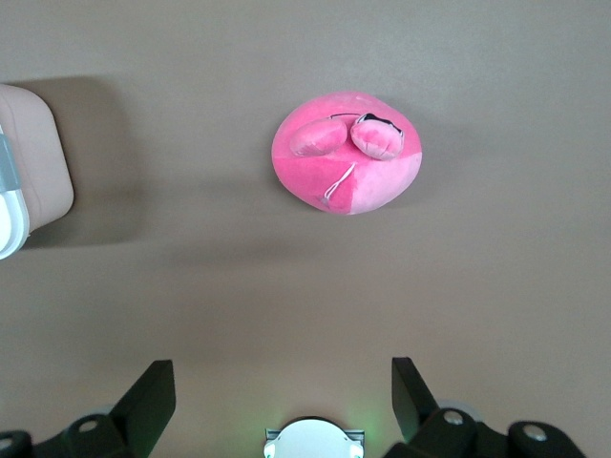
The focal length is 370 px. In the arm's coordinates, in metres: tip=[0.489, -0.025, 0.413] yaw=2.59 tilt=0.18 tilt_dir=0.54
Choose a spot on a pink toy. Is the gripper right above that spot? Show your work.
Pink toy: at (347, 153)
Going straight down, the gripper lands at: (317, 208)
Gap right in the image ≈ 0.033 m
Gap up in the image ≈ 0.073 m
Image right, in the arm's axes = (cos(yaw), sin(yaw)) = (cos(2.59), sin(2.59)) = (-0.852, 0.524)
Image up, in the arm's axes = (-sin(yaw), cos(yaw)) = (-0.524, -0.852)
Move = gap right * image right + gap up * image up = 0.033 * (-0.852, 0.524) + 0.073 * (-0.524, -0.852) = (-0.066, -0.045) m
Goal = tip + move = (0.489, -0.025) + (-0.066, -0.045) = (0.423, -0.070) m
Distance to move = sqrt((-0.066)^2 + (-0.045)^2) = 0.080 m
Lined up (within 0.02 m)? 0.080 >= 0.02, so no
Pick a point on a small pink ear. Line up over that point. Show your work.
Small pink ear: at (319, 137)
Going straight down, the gripper lands at: (317, 208)
Gap right in the image ≈ 0.006 m
Gap up in the image ≈ 0.090 m
Image right, in the arm's axes = (cos(yaw), sin(yaw)) = (cos(2.59), sin(2.59)) = (-0.852, 0.524)
Image up, in the arm's axes = (-sin(yaw), cos(yaw)) = (-0.524, -0.852)
Move = gap right * image right + gap up * image up = 0.006 * (-0.852, 0.524) + 0.090 * (-0.524, -0.852) = (-0.052, -0.074) m
Goal = tip + move = (0.489, -0.025) + (-0.052, -0.074) = (0.437, -0.099) m
Distance to move = sqrt((-0.052)^2 + (-0.074)^2) = 0.090 m
Lined up already (within 0.02 m)? 0.090 >= 0.02, so no
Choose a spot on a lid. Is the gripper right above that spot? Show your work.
Lid: at (13, 210)
Going straight down, the gripper lands at: (317, 208)
Gap right in the image ≈ -0.361 m
Gap up in the image ≈ 0.009 m
Image right, in the arm's axes = (cos(yaw), sin(yaw)) = (cos(2.59), sin(2.59)) = (-0.852, 0.524)
Image up, in the arm's axes = (-sin(yaw), cos(yaw)) = (-0.524, -0.852)
Move = gap right * image right + gap up * image up = -0.361 * (-0.852, 0.524) + 0.009 * (-0.524, -0.852) = (0.303, -0.197) m
Goal = tip + move = (0.489, -0.025) + (0.303, -0.197) = (0.792, -0.222) m
Distance to move = sqrt(0.303^2 + (-0.197)^2) = 0.361 m
Lined up (within 0.02 m)? 0.361 >= 0.02, so no
